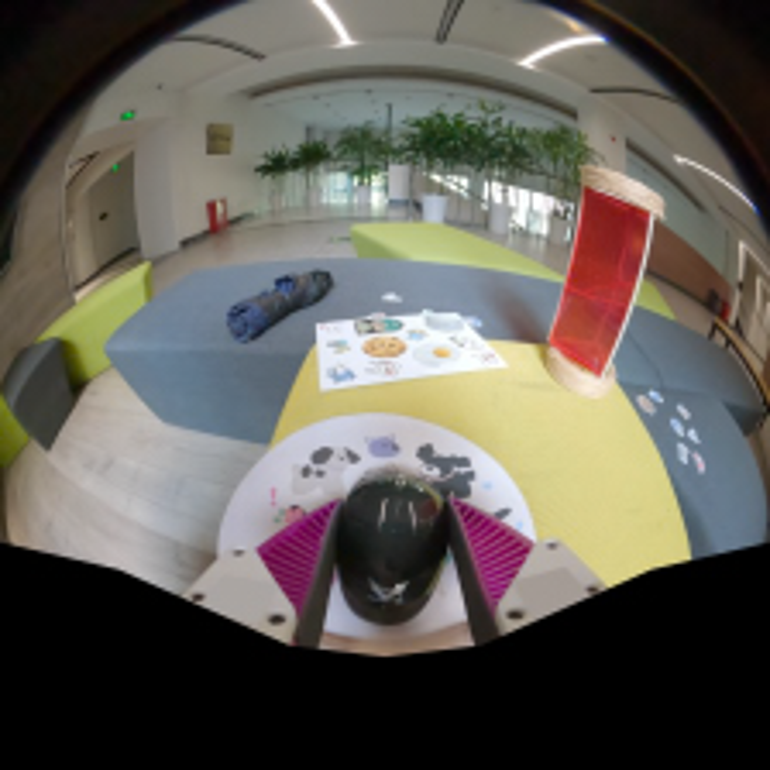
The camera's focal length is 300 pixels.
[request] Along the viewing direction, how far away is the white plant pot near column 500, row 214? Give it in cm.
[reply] 322.7
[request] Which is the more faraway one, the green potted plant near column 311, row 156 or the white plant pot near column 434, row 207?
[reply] green potted plant
